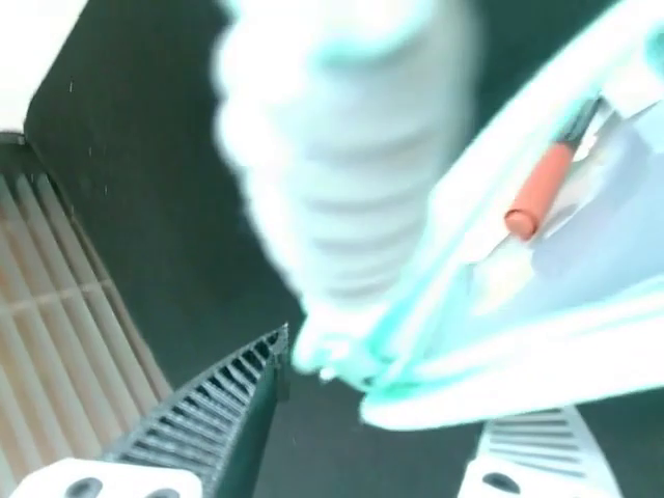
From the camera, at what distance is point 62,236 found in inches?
21.78

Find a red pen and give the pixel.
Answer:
(540,192)

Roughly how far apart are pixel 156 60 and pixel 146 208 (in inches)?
5.71

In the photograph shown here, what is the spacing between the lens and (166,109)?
0.42 meters

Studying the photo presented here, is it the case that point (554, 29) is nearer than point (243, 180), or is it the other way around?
point (554, 29)

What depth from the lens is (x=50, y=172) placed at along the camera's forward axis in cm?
54.2

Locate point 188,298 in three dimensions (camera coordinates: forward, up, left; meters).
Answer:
(0.493, -0.052, 0.151)

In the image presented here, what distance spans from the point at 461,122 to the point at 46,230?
0.48 meters

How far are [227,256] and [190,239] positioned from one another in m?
0.05

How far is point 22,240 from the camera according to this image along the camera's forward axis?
0.53 metres

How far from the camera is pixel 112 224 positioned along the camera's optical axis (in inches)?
20.33

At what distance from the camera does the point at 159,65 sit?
0.41 meters

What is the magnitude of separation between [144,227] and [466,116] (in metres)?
0.35

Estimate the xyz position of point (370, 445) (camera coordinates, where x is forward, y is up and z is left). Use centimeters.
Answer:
(42.3, -17.7, -3.5)

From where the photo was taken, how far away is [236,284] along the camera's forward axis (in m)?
0.45

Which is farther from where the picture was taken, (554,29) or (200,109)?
(200,109)

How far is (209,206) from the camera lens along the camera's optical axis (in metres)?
0.44
